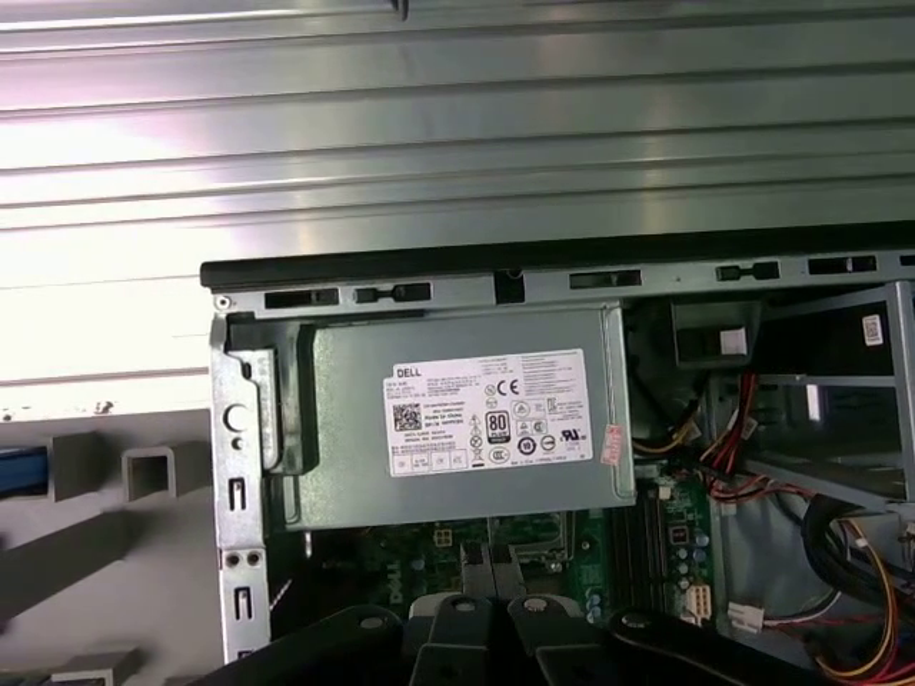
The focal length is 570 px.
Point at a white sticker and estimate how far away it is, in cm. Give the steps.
Location: (506, 410)
Edge pixels: (386, 421), (588, 404)
Span in the image = sqrt((588 - 386)^2 + (421 - 404)^2) = 203 px
True span ≈ 7.7 cm
Depth = focal length * true span / span in the image = 570 * 7.7 / 203 = 21.6 cm
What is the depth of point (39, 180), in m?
0.375
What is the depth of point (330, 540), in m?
0.334
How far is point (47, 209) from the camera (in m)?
0.374
